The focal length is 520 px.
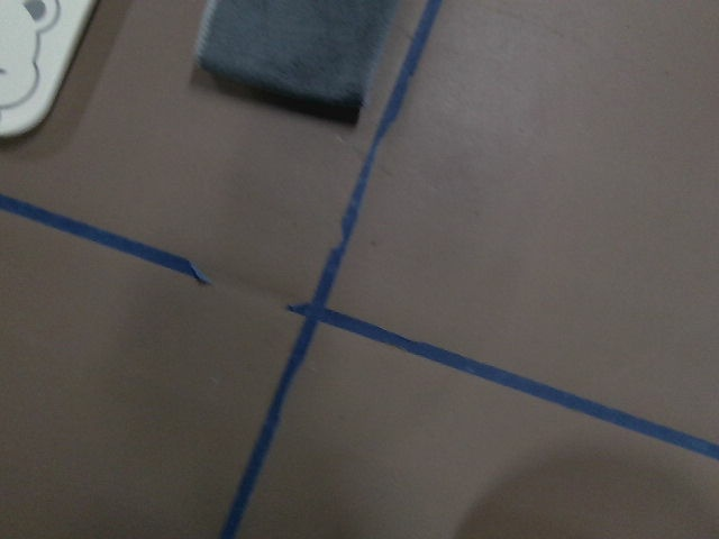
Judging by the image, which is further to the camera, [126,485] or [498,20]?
[498,20]

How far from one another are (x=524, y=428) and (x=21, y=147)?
1.280 feet

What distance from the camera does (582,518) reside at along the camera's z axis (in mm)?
352

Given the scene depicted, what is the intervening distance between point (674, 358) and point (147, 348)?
14.19 inches

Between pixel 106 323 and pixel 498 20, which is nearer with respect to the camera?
pixel 106 323

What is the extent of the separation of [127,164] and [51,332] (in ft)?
0.40

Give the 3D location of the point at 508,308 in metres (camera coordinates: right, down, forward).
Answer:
(0.101, 0.028, 0.358)

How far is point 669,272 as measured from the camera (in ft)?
1.19

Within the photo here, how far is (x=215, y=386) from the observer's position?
0.35 meters

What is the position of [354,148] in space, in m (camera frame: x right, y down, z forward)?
(-0.004, -0.082, 0.359)

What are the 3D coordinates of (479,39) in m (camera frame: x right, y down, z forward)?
(0.084, -0.161, 0.367)

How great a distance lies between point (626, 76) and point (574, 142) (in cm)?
6.2

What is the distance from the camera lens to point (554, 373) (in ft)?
1.17

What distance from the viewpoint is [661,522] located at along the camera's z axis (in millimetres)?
353

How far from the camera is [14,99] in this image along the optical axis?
0.35m

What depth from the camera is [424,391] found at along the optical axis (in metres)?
0.35

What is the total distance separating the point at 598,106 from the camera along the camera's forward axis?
0.37 meters

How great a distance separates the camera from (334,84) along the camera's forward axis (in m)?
0.34

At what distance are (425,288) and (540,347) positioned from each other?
89 mm

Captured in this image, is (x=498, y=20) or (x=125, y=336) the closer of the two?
(x=125, y=336)

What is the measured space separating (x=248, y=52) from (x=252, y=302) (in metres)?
0.17
